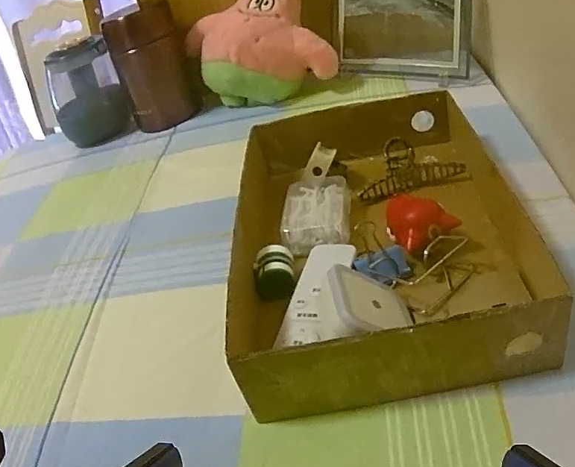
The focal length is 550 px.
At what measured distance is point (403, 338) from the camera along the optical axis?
1.028ft

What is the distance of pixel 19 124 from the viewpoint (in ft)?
6.009

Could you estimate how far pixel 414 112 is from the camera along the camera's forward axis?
0.584 metres

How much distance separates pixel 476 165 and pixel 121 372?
1.185 feet

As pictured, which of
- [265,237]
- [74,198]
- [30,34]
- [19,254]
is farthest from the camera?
[30,34]

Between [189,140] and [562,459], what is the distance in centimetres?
63.8

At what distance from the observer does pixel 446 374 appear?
33.1 centimetres

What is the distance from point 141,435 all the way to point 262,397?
10.5cm

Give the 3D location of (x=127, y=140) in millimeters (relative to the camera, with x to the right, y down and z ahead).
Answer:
(-249, -149, 842)

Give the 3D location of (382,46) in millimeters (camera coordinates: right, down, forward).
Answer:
(132, -277, 781)

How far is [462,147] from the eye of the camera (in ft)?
1.782

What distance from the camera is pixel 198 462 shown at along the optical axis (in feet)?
1.128

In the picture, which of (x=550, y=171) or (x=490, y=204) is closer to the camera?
(x=490, y=204)

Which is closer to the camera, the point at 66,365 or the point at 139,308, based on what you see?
the point at 66,365

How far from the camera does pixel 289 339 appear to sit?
39.5 cm

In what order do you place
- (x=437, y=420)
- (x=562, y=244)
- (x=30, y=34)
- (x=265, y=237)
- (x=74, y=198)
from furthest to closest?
(x=30, y=34) > (x=74, y=198) > (x=265, y=237) > (x=562, y=244) > (x=437, y=420)

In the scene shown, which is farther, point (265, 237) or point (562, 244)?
point (265, 237)

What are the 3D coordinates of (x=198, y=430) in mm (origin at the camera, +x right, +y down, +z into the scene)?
(-63, 134, 367)

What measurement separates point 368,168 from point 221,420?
324 mm

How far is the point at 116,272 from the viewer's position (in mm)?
555

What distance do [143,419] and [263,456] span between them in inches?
4.13

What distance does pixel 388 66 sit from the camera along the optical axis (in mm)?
784

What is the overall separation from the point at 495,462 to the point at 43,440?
336 mm
